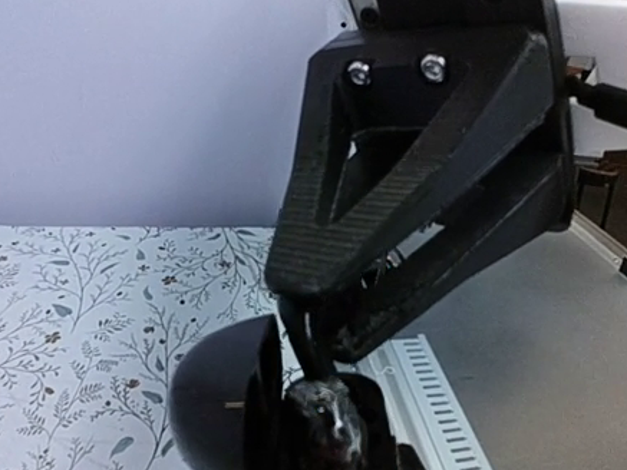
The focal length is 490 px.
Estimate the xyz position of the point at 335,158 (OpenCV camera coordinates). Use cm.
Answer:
(0.5, -1.8, 11.4)

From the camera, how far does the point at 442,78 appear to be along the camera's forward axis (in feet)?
0.360

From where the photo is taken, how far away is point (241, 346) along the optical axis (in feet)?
0.268

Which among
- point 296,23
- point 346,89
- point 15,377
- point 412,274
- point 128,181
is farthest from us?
point 128,181

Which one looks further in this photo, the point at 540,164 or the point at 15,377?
the point at 15,377

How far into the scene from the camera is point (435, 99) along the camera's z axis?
0.115 m

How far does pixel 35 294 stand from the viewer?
515mm

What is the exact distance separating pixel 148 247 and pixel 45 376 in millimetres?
265

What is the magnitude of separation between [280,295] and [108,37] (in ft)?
2.186

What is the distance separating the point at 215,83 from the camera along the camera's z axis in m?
0.671

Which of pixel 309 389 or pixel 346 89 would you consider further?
pixel 346 89

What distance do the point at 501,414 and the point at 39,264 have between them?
1.858ft

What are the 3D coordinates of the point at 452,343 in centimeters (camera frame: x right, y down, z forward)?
(14.6, 11.5, 49.6)

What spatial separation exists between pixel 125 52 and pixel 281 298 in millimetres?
659

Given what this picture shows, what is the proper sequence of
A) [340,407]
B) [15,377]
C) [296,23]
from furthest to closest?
[296,23] > [15,377] > [340,407]

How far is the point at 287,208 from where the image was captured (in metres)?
0.104

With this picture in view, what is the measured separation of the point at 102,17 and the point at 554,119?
67.1 centimetres

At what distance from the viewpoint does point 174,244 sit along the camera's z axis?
0.653m

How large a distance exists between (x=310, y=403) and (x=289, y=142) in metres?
0.669

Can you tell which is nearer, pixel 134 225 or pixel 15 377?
pixel 15 377

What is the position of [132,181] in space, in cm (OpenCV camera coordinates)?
(-27.8, -8.1, 71.5)

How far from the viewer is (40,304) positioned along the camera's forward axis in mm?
498

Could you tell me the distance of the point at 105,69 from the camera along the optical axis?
0.637m
